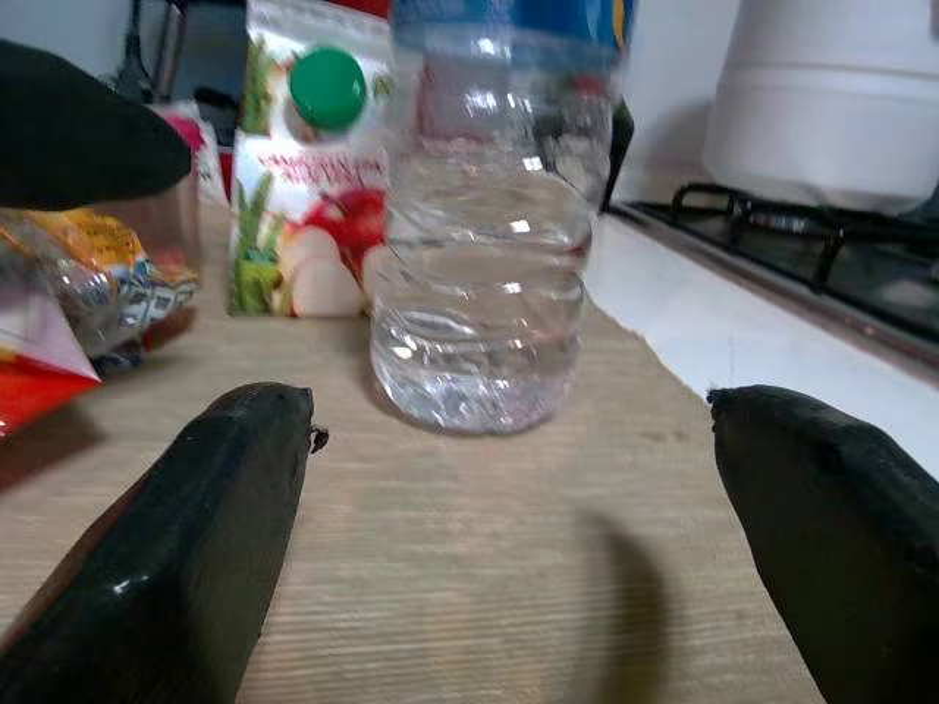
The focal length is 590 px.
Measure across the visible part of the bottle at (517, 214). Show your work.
True size ≈ 5.7 cm
Edge pixels: (389, 206), (593, 220)
Apparent size = √((593 − 389)² + (220 − 206)²) = 204 px
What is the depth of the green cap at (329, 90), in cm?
21.9
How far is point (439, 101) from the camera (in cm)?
14.3
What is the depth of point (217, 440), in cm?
7.0
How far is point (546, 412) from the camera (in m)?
0.176
